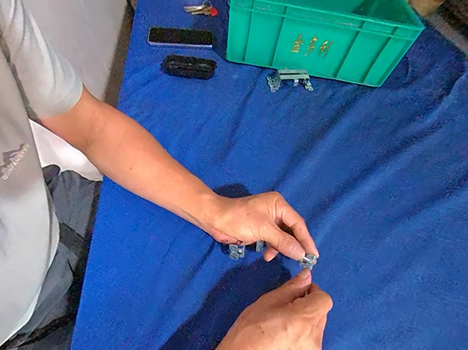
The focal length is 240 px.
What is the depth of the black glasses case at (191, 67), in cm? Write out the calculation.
Edge pixels: (160, 64), (215, 70)
True size ≈ 13.3 cm
Size in pixels = sqrt((215 - 160)^2 + (70 - 64)^2) = 55 px
Distance from the camera = focal length * true size / size in pixels = 240 * 13.3 / 55 = 58.0 cm
